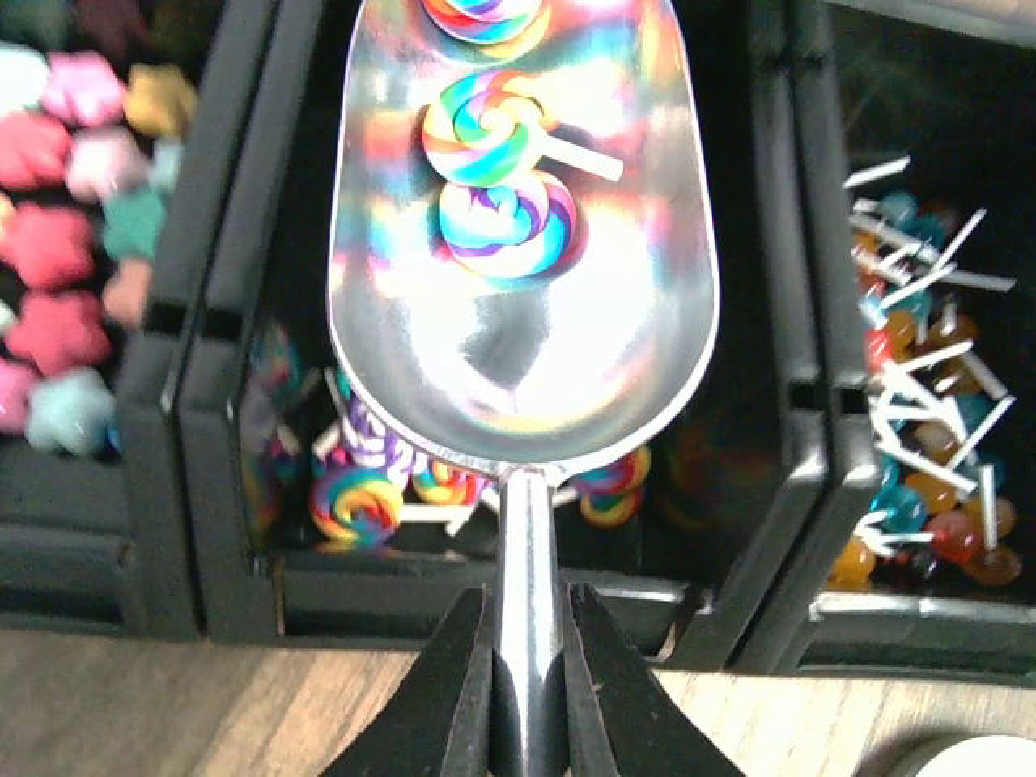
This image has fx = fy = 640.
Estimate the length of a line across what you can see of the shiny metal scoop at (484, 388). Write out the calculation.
Physical size ≈ 4.7 cm
Edge pixels: (355, 388), (693, 388)
Size in pixels = 693 − 355 = 338 px
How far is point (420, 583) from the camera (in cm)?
13.7
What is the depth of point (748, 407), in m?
0.14
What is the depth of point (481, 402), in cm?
9.7
